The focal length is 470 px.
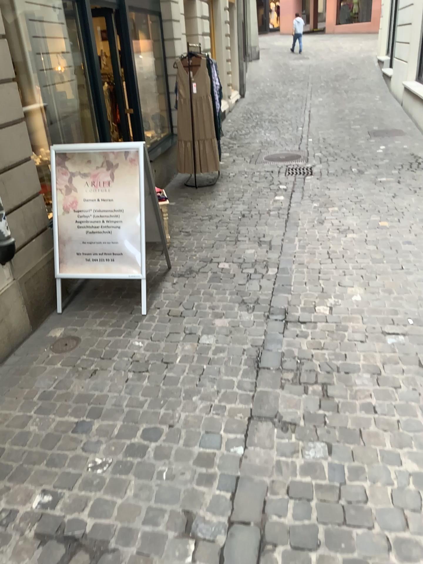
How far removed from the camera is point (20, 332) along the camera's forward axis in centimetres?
296

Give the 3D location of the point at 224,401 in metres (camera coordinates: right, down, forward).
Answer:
(0.07, 0.63, 2.35)

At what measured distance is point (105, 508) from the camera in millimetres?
1808

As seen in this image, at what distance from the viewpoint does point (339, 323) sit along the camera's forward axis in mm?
2959

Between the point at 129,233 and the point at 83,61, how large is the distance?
2.21 meters

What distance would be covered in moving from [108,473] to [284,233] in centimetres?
299

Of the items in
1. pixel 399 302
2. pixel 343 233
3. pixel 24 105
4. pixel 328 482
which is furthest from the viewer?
pixel 343 233

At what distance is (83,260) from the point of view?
10.7ft

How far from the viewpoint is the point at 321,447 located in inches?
80.0

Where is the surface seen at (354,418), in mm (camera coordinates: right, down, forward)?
(672, 666, 2182)

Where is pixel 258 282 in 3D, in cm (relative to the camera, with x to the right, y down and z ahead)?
(36, 5, 359)

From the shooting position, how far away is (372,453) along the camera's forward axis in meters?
1.98

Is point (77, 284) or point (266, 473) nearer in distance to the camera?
point (266, 473)

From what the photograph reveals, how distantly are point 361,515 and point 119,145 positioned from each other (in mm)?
2607

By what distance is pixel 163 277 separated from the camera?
375 centimetres

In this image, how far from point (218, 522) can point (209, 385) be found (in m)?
0.81

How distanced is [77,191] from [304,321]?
1765 mm

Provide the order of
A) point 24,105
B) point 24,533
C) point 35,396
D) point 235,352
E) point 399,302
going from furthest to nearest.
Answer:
point 399,302
point 24,105
point 235,352
point 35,396
point 24,533

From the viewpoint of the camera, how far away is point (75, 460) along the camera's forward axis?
80.2 inches

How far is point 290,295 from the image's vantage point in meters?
3.36

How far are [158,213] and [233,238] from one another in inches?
34.7

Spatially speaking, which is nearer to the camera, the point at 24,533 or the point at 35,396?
the point at 24,533

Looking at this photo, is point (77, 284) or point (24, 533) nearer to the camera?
point (24, 533)
